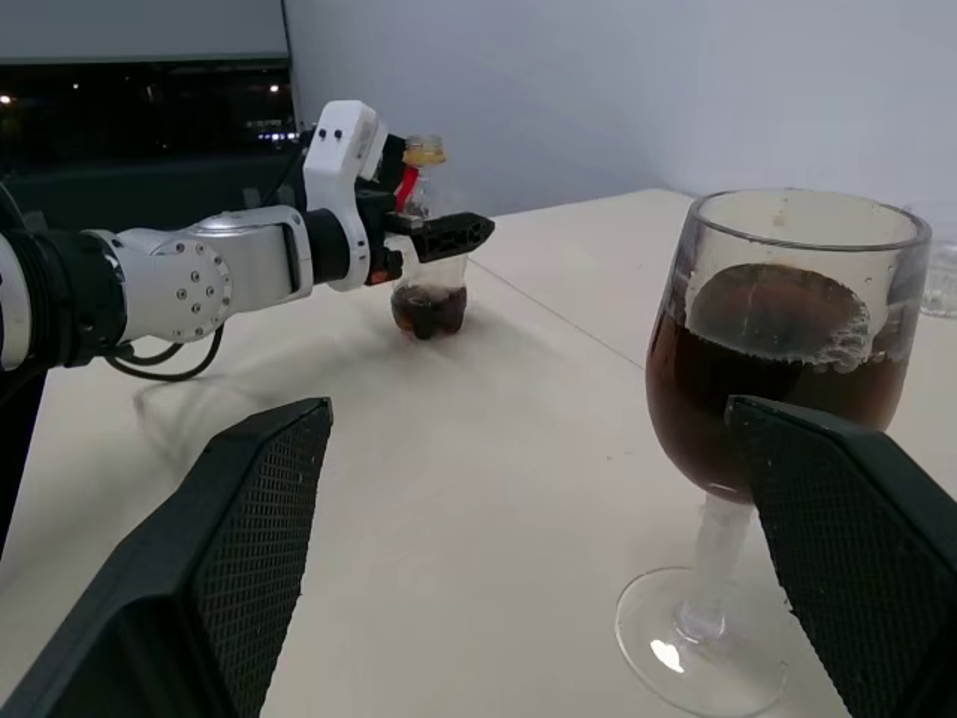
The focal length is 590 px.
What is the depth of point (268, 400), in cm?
39.6
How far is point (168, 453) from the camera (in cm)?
34.7
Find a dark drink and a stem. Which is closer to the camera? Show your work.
Dark drink: at (426, 313), depth: about 45.4 cm
Stem: at (725, 522), depth: about 20.7 cm
Comparison: 20.7 < 45.4
Answer: stem
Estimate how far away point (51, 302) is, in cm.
27.0
